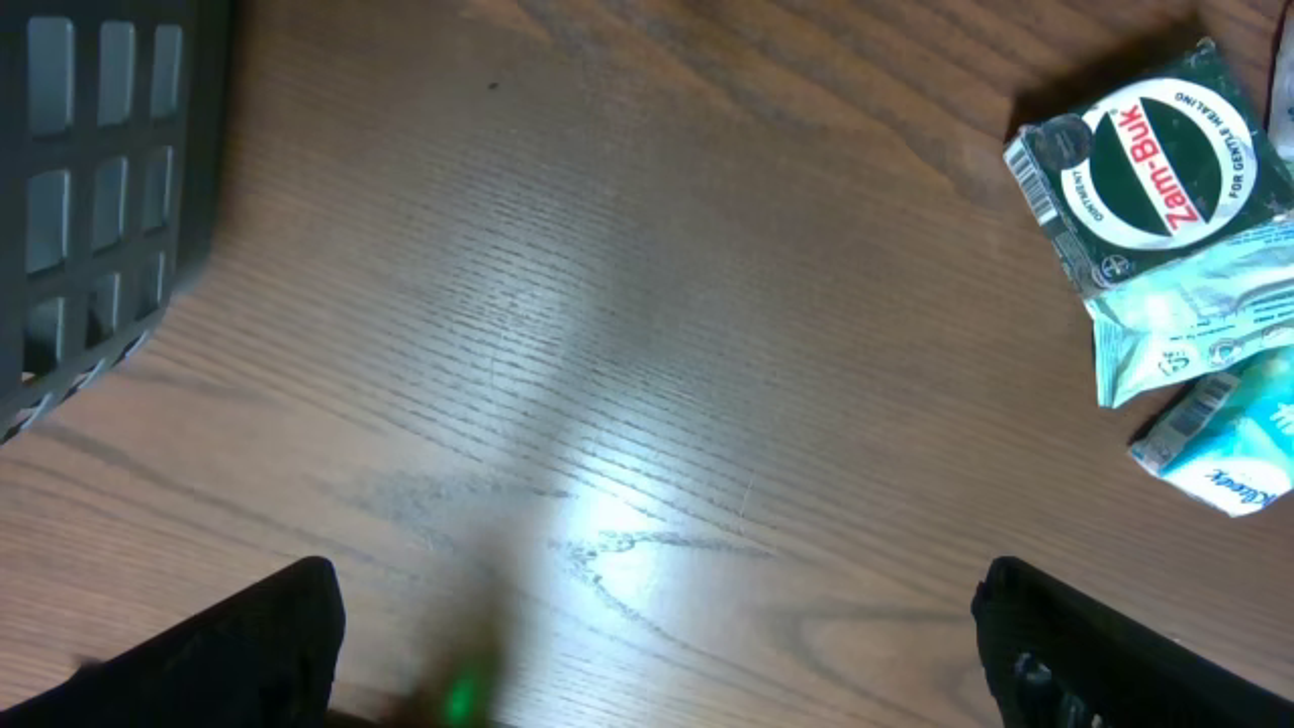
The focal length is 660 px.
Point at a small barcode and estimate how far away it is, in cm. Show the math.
Pixel: (1032, 180)
Opposite edges: (1012, 146), (1049, 218)
Size in the image = √((1049 − 1012)² + (218 − 146)²) = 81 px
Real size ≈ 2.9 cm
Distance = focal length × real size / size in the image = 660 × 2.9 / 81 = 23.6 cm
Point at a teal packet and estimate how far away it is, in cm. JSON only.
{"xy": [1216, 447], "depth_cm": 25.8}
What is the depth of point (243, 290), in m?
0.270
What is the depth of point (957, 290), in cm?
26.4
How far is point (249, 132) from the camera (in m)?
0.245
